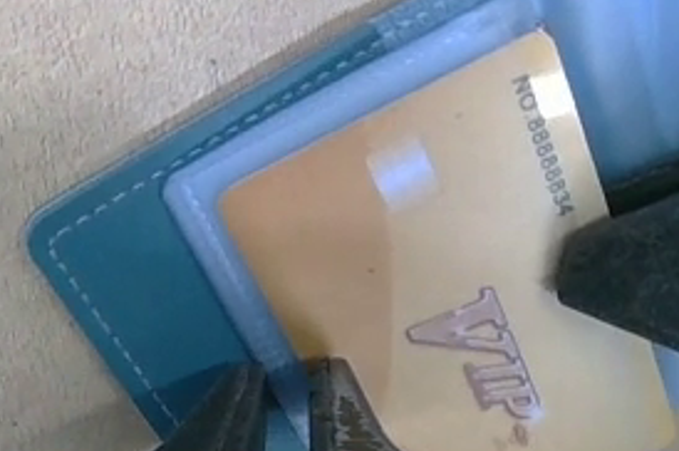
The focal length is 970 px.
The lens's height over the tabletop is 12.9 centimeters.
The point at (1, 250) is 0.0 centimeters above the tabletop.
